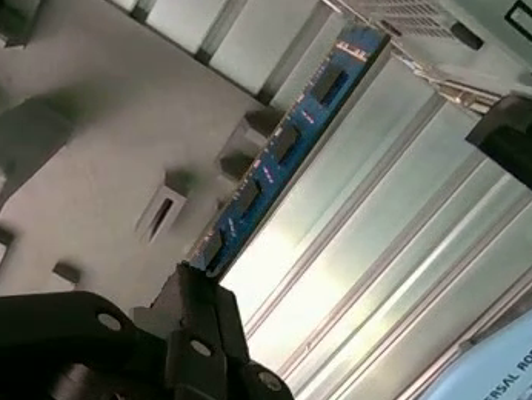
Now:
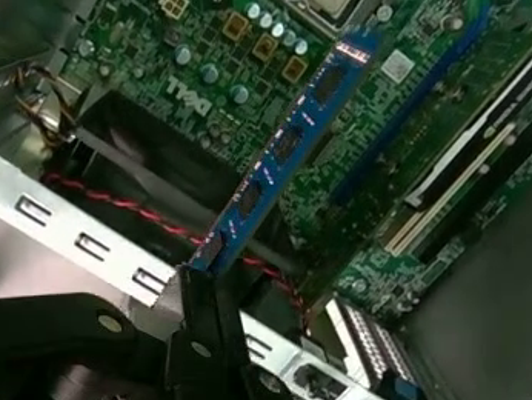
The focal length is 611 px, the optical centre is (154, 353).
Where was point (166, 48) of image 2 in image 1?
out of view
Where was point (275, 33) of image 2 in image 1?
out of view
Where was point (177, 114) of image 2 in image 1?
out of view
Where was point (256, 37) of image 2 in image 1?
out of view
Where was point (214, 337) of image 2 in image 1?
on the gripper
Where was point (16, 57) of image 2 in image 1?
out of view
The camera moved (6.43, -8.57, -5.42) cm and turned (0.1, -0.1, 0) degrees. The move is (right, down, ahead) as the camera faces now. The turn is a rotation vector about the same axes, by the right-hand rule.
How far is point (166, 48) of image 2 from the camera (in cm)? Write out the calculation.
Same point in image 1: out of view, so can't triangulate
Estimated depth ≈ 31.0 cm
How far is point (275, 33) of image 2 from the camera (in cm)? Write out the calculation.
Same point in image 1: out of view, so can't triangulate
Estimated depth ≈ 29.6 cm
